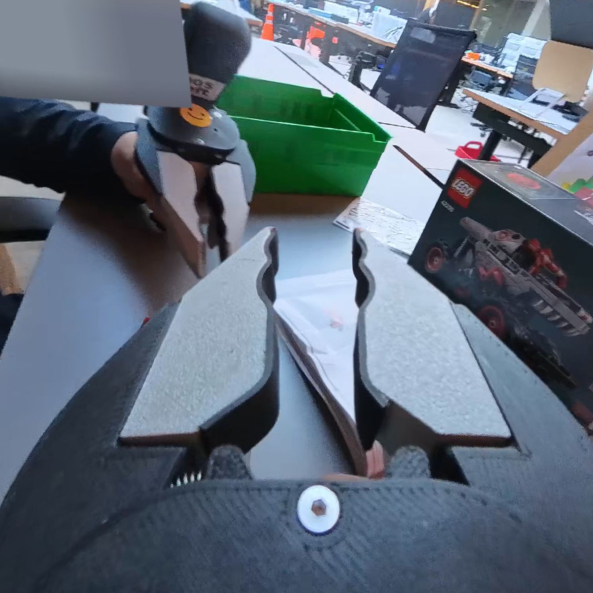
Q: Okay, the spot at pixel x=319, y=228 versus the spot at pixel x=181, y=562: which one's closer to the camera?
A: spot at pixel x=181, y=562
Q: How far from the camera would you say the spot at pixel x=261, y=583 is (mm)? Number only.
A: 47
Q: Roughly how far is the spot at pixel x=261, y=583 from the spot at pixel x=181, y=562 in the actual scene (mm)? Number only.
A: 11
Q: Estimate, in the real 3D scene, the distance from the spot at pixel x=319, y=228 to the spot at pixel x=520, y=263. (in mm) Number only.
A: 237
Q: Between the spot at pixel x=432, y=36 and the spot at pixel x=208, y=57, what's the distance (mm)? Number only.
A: 1681
